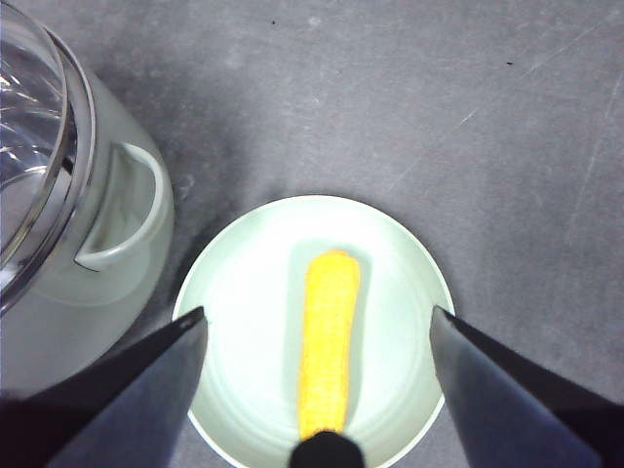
In this photo, of the point at column 96, row 188 and the point at column 344, row 136, the one closer to the camera is the point at column 96, row 188.
The distance between the camera and the point at column 275, row 34 comes out to 425 mm.
Going straight from the point at column 344, row 136 to the point at column 303, row 230 covers 97 mm.
A straight line from the point at column 508, row 382 to the point at column 275, row 34 would be 411 mm long.
From the viewpoint, the point at column 303, row 230 is farther than the point at column 508, row 382 by approximately 257 mm.
